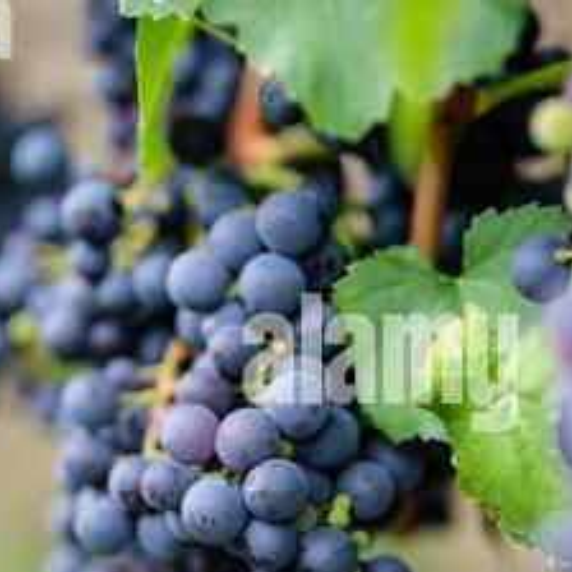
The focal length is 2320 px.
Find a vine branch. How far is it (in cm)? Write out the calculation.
Pixel: (440, 169)
Opposite edges: (422, 251), (460, 88)
Size in pixels = √((460 - 422)² + (251 - 88)²) = 167 px
True size ≈ 3.5 cm
Distance = focal length · true size / size in pixels = 2320 · 3.5 / 167 = 48.6 cm
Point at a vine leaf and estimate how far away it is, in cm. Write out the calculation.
Pixel: (471, 351)
Opposite edges: (414, 248), (532, 542)
Size in pixels = √((532 - 414)² + (542 - 248)²) = 317 px
True size ≈ 6.1 cm
Distance = focal length · true size / size in pixels = 2320 · 6.1 / 317 = 44.6 cm
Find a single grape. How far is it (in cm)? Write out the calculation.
Pixel: (297, 404)
Opposite edges: (284, 371), (307, 437)
Size in pixels = √((307 - 284)² + (437 - 371)²) = 70 px
True size ≈ 1.4 cm
Distance = focal length · true size / size in pixels = 2320 · 1.4 / 70 = 46.4 cm
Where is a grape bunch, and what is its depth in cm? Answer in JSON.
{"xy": [231, 450], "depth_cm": 45.1}
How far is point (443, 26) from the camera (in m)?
0.41
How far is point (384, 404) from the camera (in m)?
0.46
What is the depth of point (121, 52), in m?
0.57
